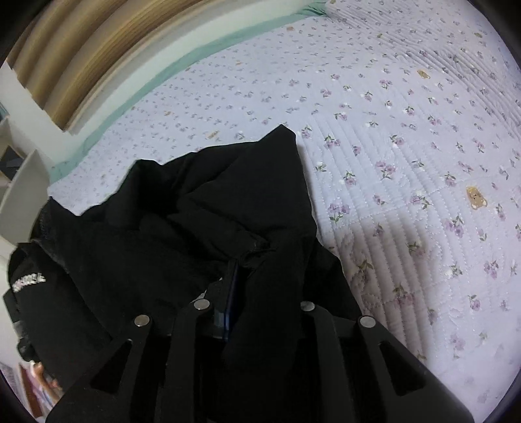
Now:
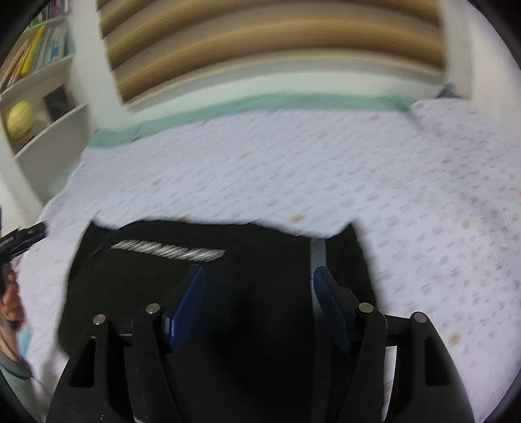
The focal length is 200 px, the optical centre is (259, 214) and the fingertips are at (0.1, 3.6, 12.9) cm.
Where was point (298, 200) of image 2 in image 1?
[217, 119]
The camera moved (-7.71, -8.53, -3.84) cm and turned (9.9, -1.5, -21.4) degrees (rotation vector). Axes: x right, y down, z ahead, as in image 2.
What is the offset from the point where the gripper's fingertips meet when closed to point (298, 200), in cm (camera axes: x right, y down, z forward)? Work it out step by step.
Match in image 1: (217, 119)
Lens distortion: too large to triangulate
Depth ≈ 34.5 cm
Right of the camera ≈ 6.9 cm
Down from the camera ≈ -2.4 cm
Offset = (right, down, depth) − fingertips = (6.9, -2.4, 34.5) − (0.1, 3.6, 12.9) = (6.8, -6.0, 21.6) cm
Would closing now pinch that exact spot? no
